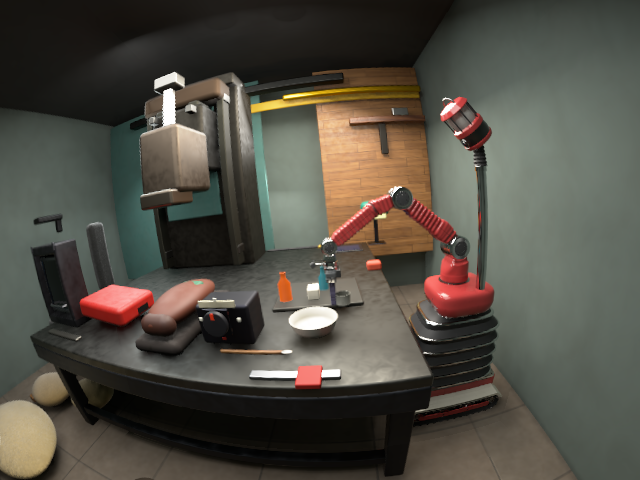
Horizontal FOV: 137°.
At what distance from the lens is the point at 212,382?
0.760 meters

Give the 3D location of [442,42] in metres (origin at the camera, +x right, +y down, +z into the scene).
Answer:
(1.107, -1.785, 1.777)

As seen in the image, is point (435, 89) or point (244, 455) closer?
point (244, 455)

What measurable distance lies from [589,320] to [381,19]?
2.567m

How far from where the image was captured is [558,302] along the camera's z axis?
37.75 inches

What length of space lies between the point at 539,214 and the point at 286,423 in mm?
1920

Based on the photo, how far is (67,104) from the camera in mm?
1815

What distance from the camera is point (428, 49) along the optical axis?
211.2 cm

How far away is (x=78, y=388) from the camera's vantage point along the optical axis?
1.091m

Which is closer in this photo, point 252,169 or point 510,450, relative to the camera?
point 510,450

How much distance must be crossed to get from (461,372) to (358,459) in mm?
717

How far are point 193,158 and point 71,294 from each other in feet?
3.874

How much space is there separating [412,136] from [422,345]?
2.352 m

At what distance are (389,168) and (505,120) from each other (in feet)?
5.344

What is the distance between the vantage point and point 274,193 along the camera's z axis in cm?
336.9

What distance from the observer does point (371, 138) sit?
2804 millimetres

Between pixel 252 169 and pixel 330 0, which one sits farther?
pixel 252 169

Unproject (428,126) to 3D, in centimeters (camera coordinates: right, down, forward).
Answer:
(122.3, -128.0, 266.2)

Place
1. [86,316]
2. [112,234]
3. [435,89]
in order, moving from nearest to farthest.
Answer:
1. [86,316]
2. [435,89]
3. [112,234]

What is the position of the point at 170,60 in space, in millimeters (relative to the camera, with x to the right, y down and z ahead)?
(-1447, -1737, 1896)

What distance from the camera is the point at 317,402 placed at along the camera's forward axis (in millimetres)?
738

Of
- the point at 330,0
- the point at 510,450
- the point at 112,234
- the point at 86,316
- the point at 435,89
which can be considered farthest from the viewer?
the point at 112,234

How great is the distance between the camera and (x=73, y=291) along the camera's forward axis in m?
1.092
